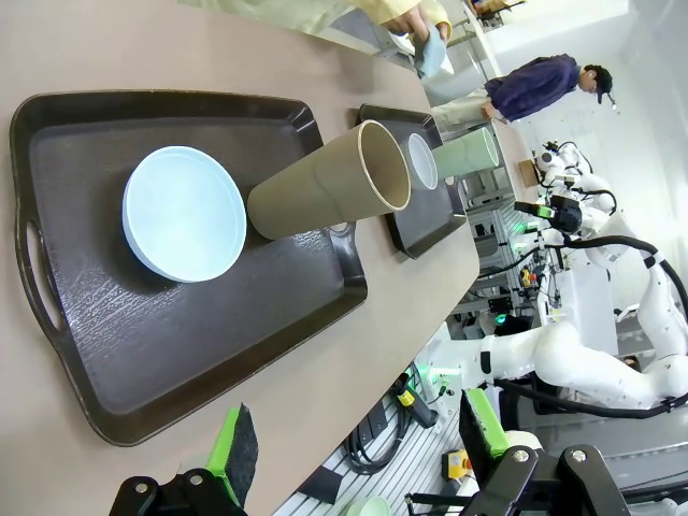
> With the gripper at the image centre, which of its sides is less likely to bump the tray at column 148, row 346, left or right? Answer in JSON.
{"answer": "right"}
> Suppose two copies of the bowl at column 183, row 204 slid sideways at the same speed in opposite directions. Which way, right or left, is the one that exits the photo first going? Answer in JSON.
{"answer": "left"}
